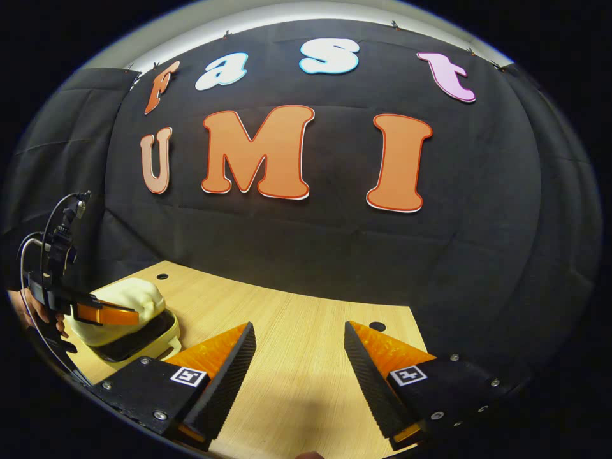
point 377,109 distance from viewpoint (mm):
430
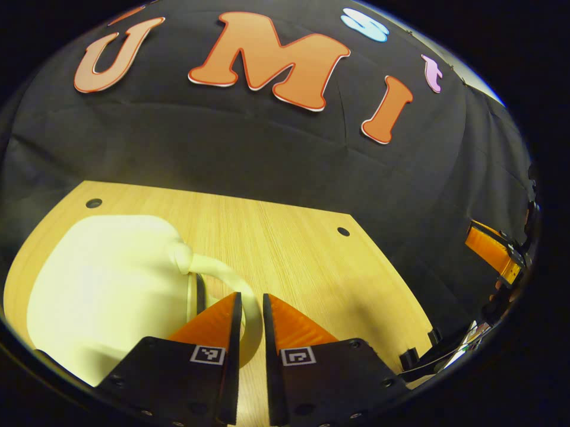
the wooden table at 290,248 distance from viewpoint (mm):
541
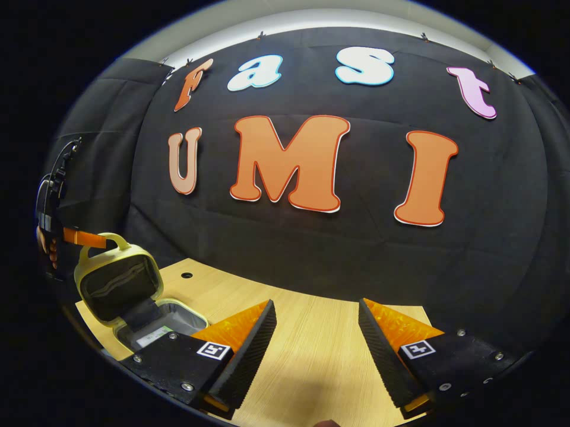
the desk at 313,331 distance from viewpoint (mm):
448
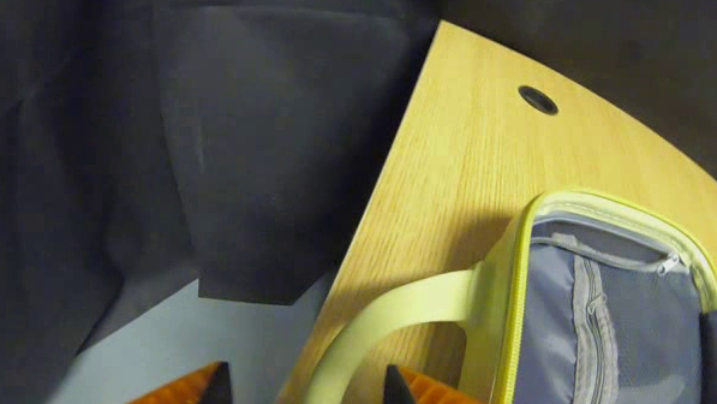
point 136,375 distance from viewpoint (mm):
699
